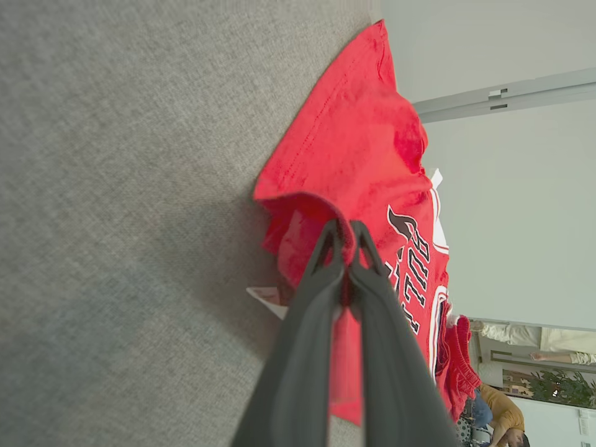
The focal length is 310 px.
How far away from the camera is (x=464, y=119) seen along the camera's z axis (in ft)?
2.12

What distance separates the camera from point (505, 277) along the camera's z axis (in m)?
0.95

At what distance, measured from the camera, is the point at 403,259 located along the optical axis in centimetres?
28.5

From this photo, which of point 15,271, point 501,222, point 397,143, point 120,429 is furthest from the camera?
point 501,222

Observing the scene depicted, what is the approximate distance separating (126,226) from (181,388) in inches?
2.63

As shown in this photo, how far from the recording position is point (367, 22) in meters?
0.25

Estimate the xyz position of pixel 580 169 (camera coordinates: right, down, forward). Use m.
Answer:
(0.648, -0.124, 0.606)

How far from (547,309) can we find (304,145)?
123.9 cm

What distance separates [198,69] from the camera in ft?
0.39

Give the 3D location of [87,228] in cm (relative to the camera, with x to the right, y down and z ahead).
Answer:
(-6.2, 0.1, 9.7)

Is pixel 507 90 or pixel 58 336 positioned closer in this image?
pixel 58 336

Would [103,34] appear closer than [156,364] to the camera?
Yes

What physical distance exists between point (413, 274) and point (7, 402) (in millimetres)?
296

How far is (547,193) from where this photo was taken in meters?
0.68

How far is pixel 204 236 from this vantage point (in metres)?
0.13

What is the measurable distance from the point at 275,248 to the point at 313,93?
0.306 feet

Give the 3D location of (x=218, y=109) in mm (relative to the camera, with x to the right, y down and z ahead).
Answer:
(-32, -47, 127)

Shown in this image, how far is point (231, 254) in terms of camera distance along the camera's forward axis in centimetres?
13.6

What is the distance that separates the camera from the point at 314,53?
17.8cm

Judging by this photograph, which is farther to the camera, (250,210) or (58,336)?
(250,210)

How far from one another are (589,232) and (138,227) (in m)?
1.02

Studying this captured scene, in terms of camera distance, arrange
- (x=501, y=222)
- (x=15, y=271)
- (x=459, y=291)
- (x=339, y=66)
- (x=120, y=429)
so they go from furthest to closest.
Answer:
(x=459, y=291) > (x=501, y=222) > (x=339, y=66) > (x=120, y=429) > (x=15, y=271)
